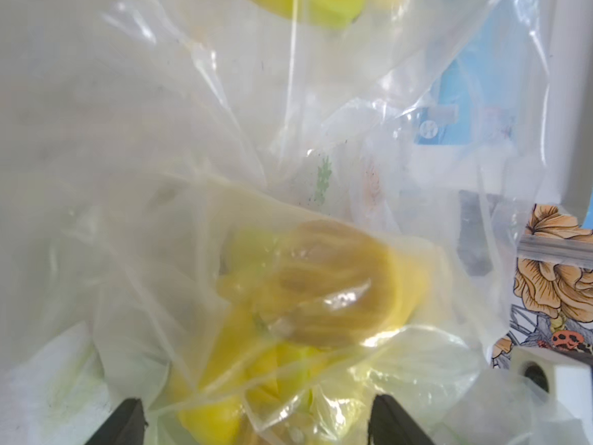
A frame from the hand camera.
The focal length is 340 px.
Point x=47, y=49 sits 4 in from the camera.
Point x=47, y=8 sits 4 in from the camera.
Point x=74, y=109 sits 4 in from the camera.
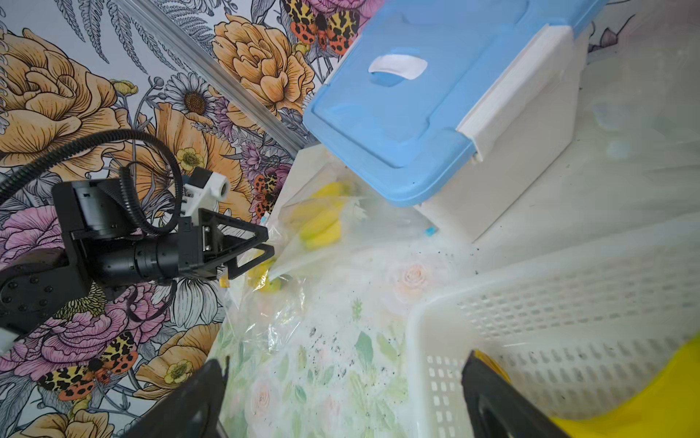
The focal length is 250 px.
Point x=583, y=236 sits 10 in from the camera.
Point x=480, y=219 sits 12 in from the camera.
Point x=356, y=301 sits 17 in from the camera.
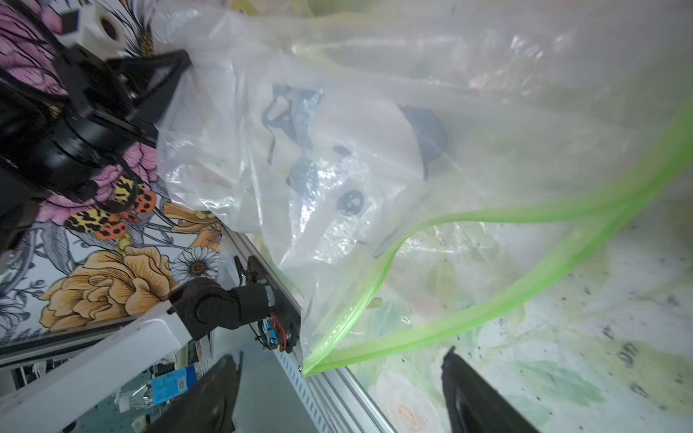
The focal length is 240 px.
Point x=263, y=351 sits 19 in from the camera.
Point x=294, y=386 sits 16 in from the camera.
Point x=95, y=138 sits 10 in from the camera.
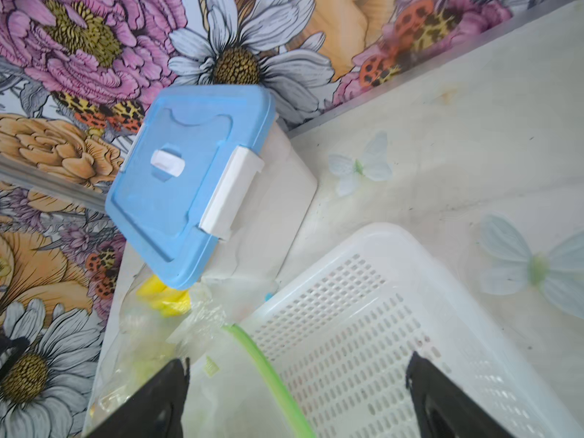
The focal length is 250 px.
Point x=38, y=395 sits 23 in from the camera.
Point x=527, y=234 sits 10 in from the camera.
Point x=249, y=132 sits 11 in from the camera.
